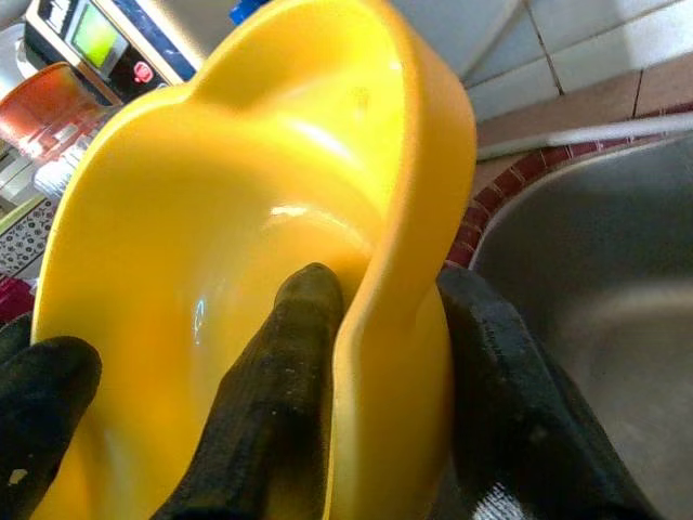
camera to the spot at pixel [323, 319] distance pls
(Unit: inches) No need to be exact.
Depth: 3 inches.

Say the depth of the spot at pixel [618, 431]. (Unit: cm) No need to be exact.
It's roughly 30 centimetres from the lens.

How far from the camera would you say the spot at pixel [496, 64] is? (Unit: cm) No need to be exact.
The spot at pixel [496, 64] sits about 36 centimetres away.

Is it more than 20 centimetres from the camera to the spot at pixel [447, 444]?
no

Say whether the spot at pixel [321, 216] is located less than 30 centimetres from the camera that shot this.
yes

